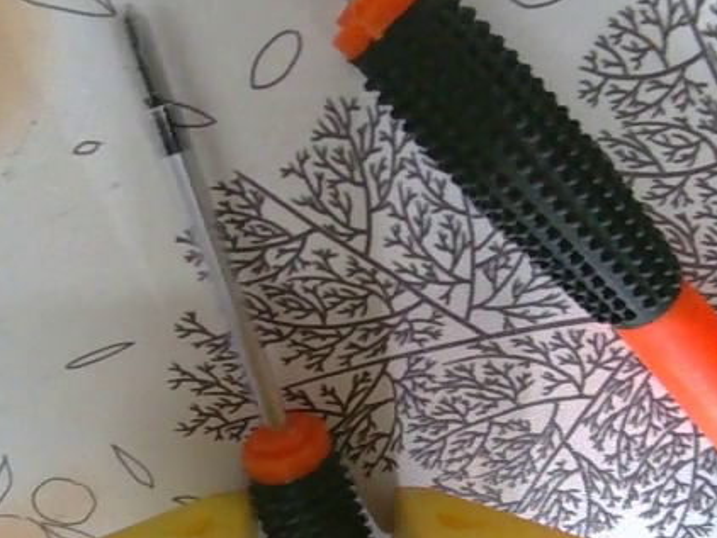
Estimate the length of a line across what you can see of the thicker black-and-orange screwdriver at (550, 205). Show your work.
Real size ≈ 1.3 cm
Edge pixels: (513, 240), (606, 155)
Size in the image = √((606 - 513)² + (240 - 155)²) = 126 px
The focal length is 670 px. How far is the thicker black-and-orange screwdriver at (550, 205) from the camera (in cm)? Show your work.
Depth = focal length · real size / size in the image = 670 · 1.3 / 126 = 6.9 cm
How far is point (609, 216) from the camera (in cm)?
6.8
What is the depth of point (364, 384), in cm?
8.6
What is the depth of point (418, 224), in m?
0.080
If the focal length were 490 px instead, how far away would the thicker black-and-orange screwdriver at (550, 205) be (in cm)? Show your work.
Depth = focal length · real size / size in the image = 490 · 1.3 / 126 = 5.1 cm
